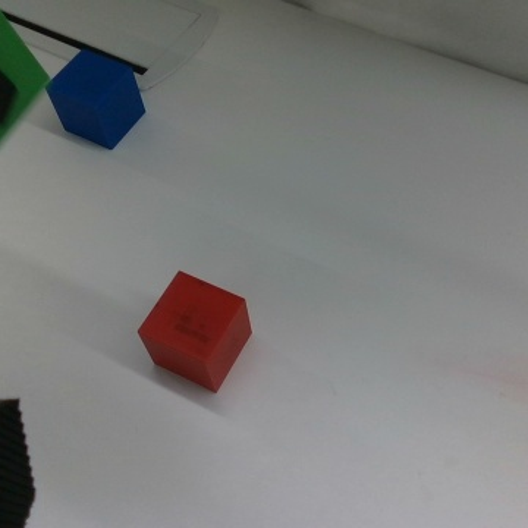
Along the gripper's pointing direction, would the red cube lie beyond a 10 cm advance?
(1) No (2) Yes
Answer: 2
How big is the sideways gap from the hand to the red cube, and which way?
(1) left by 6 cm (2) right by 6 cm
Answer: 1
